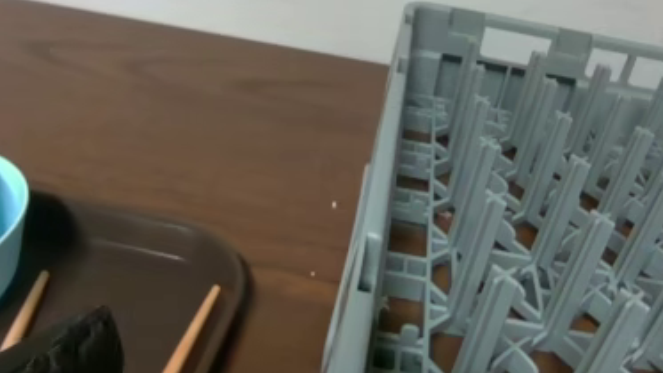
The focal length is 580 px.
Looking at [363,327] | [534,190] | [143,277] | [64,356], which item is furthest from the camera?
[534,190]

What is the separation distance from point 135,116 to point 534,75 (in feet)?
1.101

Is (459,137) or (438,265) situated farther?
(459,137)

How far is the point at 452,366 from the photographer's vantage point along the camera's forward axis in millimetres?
290

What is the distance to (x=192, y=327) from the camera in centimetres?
29.7

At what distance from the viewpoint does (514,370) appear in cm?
28.8

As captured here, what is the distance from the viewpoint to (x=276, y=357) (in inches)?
11.67

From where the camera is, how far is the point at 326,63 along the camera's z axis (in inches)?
23.24

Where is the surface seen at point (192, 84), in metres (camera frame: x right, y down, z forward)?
(-0.122, -0.091, 0.520)

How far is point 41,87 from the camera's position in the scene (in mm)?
482

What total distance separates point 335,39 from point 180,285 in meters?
0.358

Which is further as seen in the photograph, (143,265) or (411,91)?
(411,91)

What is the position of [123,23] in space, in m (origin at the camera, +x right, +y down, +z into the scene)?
(-0.215, -0.170, 0.610)

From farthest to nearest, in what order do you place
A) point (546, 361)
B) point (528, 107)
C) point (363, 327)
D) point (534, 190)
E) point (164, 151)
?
point (528, 107), point (164, 151), point (534, 190), point (546, 361), point (363, 327)

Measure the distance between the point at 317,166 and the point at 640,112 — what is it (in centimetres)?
28.2

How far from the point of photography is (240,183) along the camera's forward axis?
0.410 m

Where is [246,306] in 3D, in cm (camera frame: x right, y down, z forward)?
(-4.5, 6.4, 32.1)

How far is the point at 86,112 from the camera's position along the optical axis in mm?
460

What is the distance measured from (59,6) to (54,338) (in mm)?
629

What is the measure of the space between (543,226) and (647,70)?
280 millimetres

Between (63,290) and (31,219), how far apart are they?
6.1 cm

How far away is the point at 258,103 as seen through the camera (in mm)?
504
